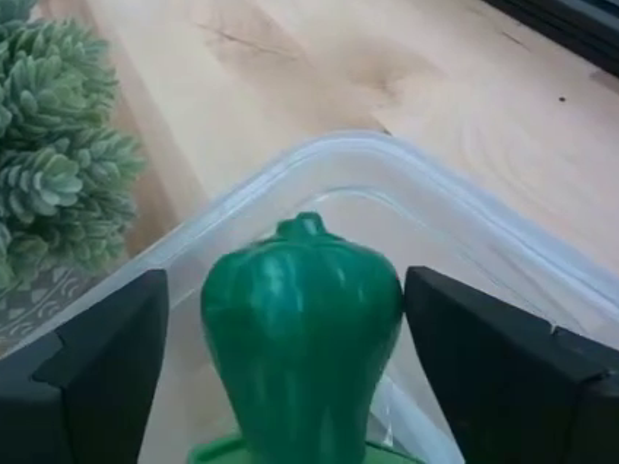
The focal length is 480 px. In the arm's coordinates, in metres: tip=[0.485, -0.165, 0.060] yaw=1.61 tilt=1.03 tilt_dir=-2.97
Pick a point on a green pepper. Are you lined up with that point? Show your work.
Green pepper: pixel (301, 314)
Going straight down, the gripper lands at: (288, 284)
Error right in the image: about 0.004 m
Error up in the image: about -0.012 m
Image right, in the arm's axes = (cos(yaw), sin(yaw)) = (cos(1.61), sin(1.61)) = (-0.039, 0.999)
Image up, in the arm's axes = (-sin(yaw), cos(yaw)) = (-0.999, -0.039)
Move = error right * image right + error up * image up = 0.004 * (-0.039, 0.999) + (-0.012) * (-0.999, -0.039) = (0.012, 0.004) m
Target = tip + move = (0.485, -0.165) + (0.012, 0.004) = (0.497, -0.161) m
Distance to move = sqrt(0.012^2 + 0.004^2) = 0.013 m
Lined up (within 0.02 m)? 0.013 < 0.02, so yes
